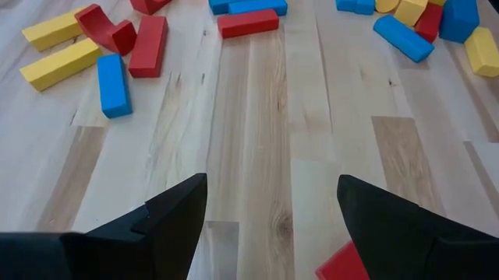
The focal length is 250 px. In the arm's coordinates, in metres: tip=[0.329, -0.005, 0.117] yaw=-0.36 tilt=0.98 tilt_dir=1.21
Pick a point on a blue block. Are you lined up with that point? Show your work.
Blue block: pixel (391, 28)
Going straight down, the gripper lands at: (265, 247)
Gap right in the picture ≈ 0.167 m
Gap up in the picture ≈ 0.257 m
Picture right, in the arm's axes = (cos(yaw), sin(yaw)) = (cos(-0.36), sin(-0.36)) = (0.936, -0.352)
Picture up, in the arm's axes = (-sin(yaw), cos(yaw)) = (0.352, 0.936)
Move = gap right × picture right + gap up × picture up = 0.167 × (0.936, -0.352) + 0.257 × (0.352, 0.936) = (0.247, 0.182) m
Target = tip + move = (0.329, -0.005) + (0.247, 0.182) = (0.576, 0.177) m
Length of the move = √(0.247² + 0.182²) = 0.307 m
Lined up (within 0.02 m)? 0.307 ≥ 0.02, so no
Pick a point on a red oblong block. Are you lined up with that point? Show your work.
Red oblong block: pixel (148, 53)
Going straight down, the gripper lands at: (265, 247)
Gap right in the picture ≈ -0.125 m
Gap up in the picture ≈ 0.193 m
Picture right, in the arm's axes = (cos(yaw), sin(yaw)) = (cos(-0.36), sin(-0.36)) = (0.936, -0.352)
Picture up, in the arm's axes = (-sin(yaw), cos(yaw)) = (0.352, 0.936)
Move = gap right × picture right + gap up × picture up = -0.125 × (0.936, -0.352) + 0.193 × (0.352, 0.936) = (-0.049, 0.225) m
Target = tip + move = (0.329, -0.005) + (-0.049, 0.225) = (0.280, 0.220) m
Length of the move = √((-0.049)² + 0.225²) = 0.230 m
Lined up (within 0.02 m)? 0.230 ≥ 0.02, so no
